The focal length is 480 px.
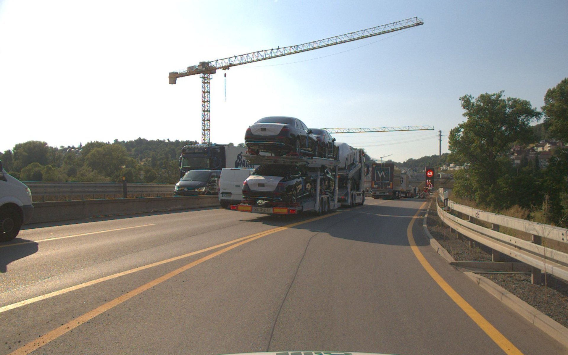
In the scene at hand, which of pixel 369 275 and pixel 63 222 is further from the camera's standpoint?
pixel 63 222

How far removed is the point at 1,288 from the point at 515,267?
847 cm

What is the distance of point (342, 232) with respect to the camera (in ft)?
45.1

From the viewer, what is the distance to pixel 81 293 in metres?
6.05

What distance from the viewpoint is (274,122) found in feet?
56.5

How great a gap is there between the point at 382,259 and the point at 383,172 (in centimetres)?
4754

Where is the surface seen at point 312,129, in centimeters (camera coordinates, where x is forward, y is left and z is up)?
(2319, -118, 209)

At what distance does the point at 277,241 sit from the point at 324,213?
10.8 m

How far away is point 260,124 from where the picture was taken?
17057 mm

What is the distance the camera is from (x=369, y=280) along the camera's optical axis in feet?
24.2

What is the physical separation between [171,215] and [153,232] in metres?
5.94

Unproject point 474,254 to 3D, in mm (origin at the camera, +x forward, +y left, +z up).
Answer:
(9741, -3782, -1553)

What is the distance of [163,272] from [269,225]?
26.8 feet

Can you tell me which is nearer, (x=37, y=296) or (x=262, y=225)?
(x=37, y=296)

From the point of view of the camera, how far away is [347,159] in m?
29.1

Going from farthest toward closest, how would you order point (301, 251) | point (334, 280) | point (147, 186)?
point (147, 186) → point (301, 251) → point (334, 280)

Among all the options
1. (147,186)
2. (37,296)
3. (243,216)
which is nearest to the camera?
(37,296)

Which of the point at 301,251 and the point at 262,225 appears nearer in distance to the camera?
the point at 301,251

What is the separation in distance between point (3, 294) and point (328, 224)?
38.0 feet

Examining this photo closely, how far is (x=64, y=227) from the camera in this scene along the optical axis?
44.5ft

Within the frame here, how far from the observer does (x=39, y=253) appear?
9.20 meters

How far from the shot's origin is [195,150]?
34539mm

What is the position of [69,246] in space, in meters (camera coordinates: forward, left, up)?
(9.93, 4.55, -1.43)
